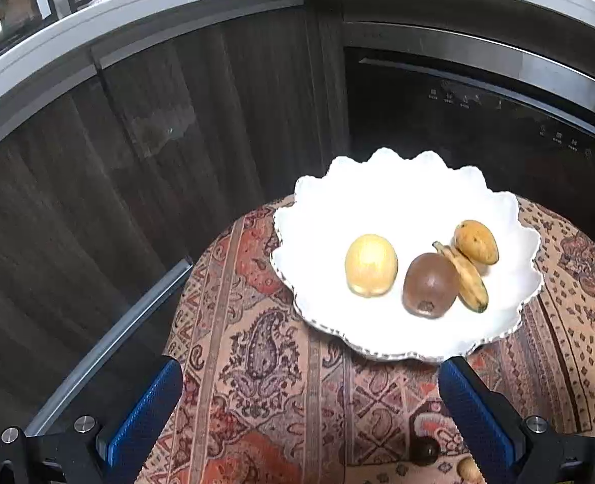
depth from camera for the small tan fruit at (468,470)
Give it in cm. 17.3 cm
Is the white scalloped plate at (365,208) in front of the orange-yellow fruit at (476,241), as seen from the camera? Nope
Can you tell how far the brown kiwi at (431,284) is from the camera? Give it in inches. 10.5 in
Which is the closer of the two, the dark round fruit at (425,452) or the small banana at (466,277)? The dark round fruit
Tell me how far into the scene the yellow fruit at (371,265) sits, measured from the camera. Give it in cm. 28.8 cm
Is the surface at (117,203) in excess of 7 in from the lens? Yep
